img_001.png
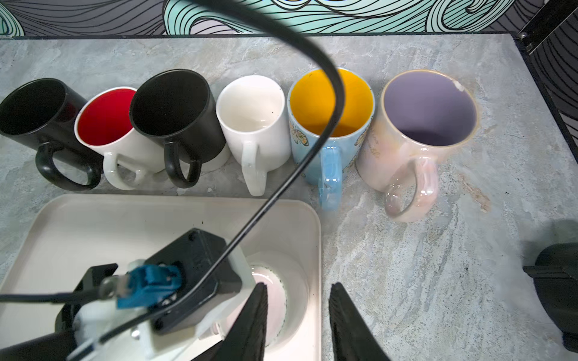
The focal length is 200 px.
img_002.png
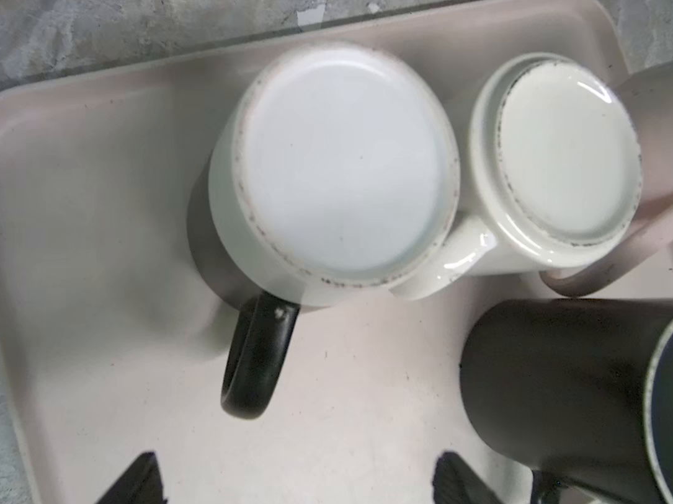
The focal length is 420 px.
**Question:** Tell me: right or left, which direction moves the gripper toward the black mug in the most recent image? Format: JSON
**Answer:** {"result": "right"}

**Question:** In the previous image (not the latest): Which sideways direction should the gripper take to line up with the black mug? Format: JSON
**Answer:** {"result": "left"}

